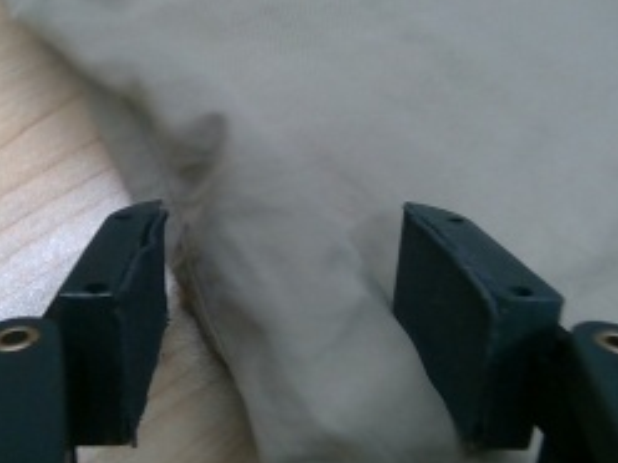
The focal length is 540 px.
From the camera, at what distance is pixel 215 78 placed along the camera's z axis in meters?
0.121

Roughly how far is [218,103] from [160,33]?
3.2 cm

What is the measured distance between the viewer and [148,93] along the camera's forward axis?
0.111 m

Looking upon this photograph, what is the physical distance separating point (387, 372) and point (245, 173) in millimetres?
44

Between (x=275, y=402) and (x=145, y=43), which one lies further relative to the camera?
(x=145, y=43)

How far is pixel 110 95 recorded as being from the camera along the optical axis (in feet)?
0.387

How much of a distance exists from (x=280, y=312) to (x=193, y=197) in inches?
1.12

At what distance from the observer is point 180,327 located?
94 mm

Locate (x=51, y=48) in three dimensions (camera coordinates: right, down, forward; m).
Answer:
(-0.067, -0.048, 0.131)

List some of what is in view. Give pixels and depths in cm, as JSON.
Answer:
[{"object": "trousers", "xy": [397, 65], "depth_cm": 13.6}]

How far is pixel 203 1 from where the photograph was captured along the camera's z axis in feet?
0.452

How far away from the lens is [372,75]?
5.23 inches

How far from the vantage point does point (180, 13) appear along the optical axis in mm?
134

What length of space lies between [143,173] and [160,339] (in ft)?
0.114

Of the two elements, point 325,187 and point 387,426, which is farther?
point 325,187

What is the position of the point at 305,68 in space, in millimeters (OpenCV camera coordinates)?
(-1, -39, 131)

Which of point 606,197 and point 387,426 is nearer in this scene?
point 387,426

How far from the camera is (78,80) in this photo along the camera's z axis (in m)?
0.126
